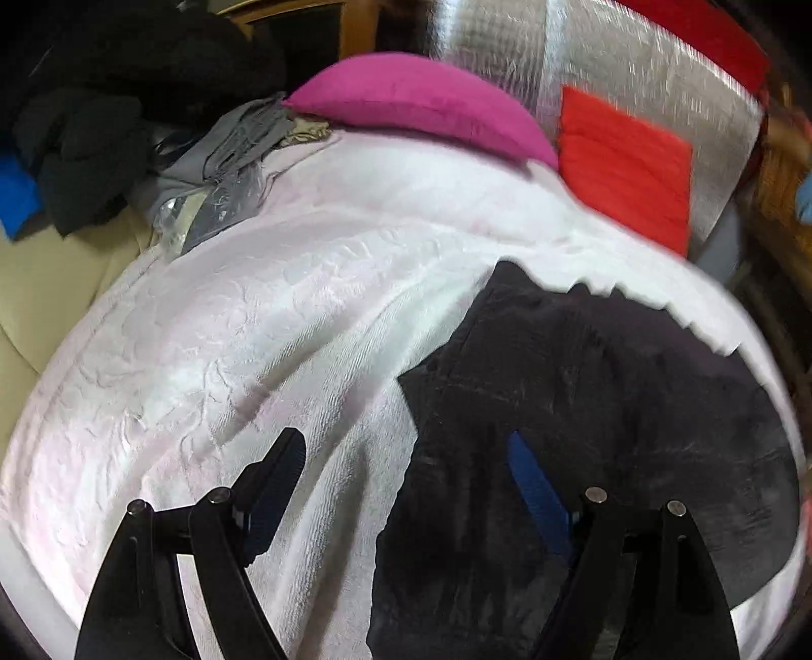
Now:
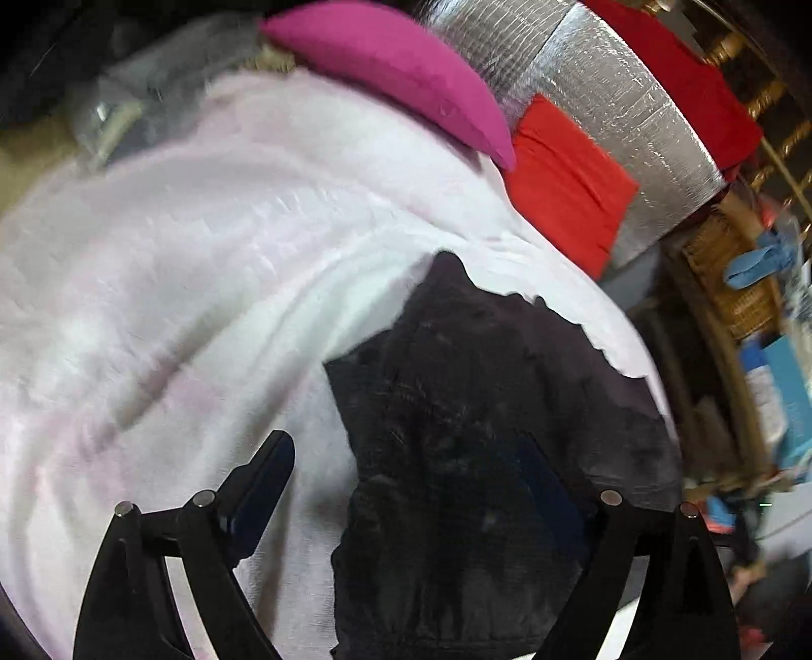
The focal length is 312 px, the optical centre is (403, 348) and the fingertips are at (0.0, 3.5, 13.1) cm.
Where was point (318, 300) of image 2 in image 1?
[387, 326]
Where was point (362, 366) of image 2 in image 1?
[428, 373]
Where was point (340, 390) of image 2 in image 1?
[411, 400]
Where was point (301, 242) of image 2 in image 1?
[369, 280]
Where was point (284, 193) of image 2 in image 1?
[351, 241]
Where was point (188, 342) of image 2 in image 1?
[273, 372]
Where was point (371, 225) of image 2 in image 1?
[435, 253]
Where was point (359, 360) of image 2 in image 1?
[426, 370]
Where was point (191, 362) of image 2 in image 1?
[278, 388]
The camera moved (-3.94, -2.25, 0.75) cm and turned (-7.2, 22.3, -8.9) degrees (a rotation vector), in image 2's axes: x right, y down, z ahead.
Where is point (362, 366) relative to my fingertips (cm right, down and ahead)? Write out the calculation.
Match in image 1: (428, 373)
Lens distortion: small
Without the rotation = (428, 373) rotated by (7.2, -22.3, 8.9) degrees = (302, 328)
Disparity in x = 302 - 362 = -60 px
Pixels from centre = 302 - 403 = -101 px
Depth = (focal length * move right - pixels from centre * move ahead) / disparity = (312 * (-3.94) - (-101) * 0.75) / (-60) = (-1229.28 - (-75.75)) / (-60) = -1153.53 / (-60) = 19.2 cm
Right of the camera = (x - centre x) * depth / focal length = (362 - 403) * 19.2 / 312 = -2.5 cm
Down from the camera = (y - centre y) * depth / focal length = (366 - 348) * 19.2 / 312 = 1.1 cm
Offset = (right, down, depth) - fingertips = (-2.5, 1.1, 19.2) - (0.0, 3.5, 13.1) = (-2.5, -2.4, 6.1) cm
Between the fingers? no
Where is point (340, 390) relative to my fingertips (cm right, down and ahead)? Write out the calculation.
Match in image 1: (411, 400)
Lens distortion: small
Without the rotation = (411, 400) rotated by (7.2, -22.3, 8.9) degrees = (280, 353)
Disparity in x = 280 - 340 = -60 px
Pixels from centre = 280 - 403 = -123 px
Depth = (focal length * move right - pixels from centre * move ahead) / disparity = (312 * (-3.94) - (-123) * 0.75) / (-60) = (-1229.28 - (-92.25)) / (-60) = -1137.03 / (-60) = 19.0 cm
Right of the camera = (x - centre x) * depth / focal length = (340 - 403) * 19.0 / 312 = -3.8 cm
Down from the camera = (y - centre y) * depth / focal length = (390 - 348) * 19.0 / 312 = 2.6 cm
Offset = (right, down, depth) - fingertips = (-3.8, 2.6, 19.0) - (0.0, 3.5, 13.1) = (-3.8, -0.9, 5.9) cm
Between the fingers? no
